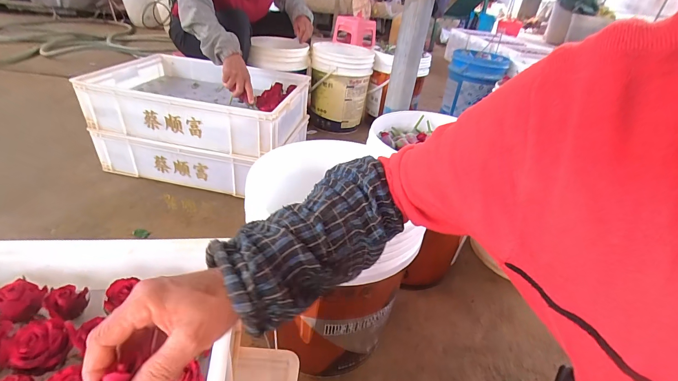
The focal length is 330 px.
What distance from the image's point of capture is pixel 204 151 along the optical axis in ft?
3.32

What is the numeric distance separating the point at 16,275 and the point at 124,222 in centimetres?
66.3

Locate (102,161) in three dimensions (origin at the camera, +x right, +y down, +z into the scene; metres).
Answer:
(-0.794, -0.096, 1.097)

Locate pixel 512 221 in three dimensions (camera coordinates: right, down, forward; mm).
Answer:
(127, 23, 239)

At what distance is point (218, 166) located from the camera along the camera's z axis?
3.371ft

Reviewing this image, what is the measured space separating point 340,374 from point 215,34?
92.9 centimetres

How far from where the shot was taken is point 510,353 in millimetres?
695

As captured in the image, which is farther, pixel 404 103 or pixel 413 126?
pixel 404 103

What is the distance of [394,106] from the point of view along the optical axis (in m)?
0.99

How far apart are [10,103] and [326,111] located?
1.48 meters

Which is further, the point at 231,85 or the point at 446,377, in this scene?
the point at 231,85

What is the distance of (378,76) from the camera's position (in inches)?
64.16

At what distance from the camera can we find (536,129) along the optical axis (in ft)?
0.67

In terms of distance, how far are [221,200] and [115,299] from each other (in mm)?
693

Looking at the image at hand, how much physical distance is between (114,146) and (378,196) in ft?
3.42

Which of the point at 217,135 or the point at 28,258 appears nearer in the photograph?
the point at 28,258

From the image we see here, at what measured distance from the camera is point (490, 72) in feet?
6.01

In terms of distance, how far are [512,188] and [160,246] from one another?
436 millimetres

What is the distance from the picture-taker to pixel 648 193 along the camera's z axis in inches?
6.37

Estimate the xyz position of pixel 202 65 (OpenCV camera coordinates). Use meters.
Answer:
(-0.527, -0.483, 1.264)

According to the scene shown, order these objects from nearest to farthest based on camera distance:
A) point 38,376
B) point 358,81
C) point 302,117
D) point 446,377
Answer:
point 38,376 → point 446,377 → point 302,117 → point 358,81

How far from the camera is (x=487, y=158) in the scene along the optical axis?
0.796ft

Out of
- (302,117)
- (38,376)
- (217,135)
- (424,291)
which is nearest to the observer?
(38,376)
